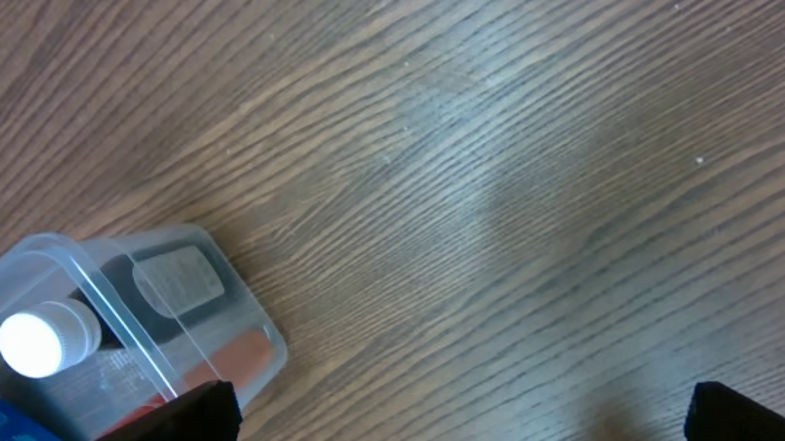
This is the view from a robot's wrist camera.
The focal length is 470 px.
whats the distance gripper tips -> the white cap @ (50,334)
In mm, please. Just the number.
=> 200
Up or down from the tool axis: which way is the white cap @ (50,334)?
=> down
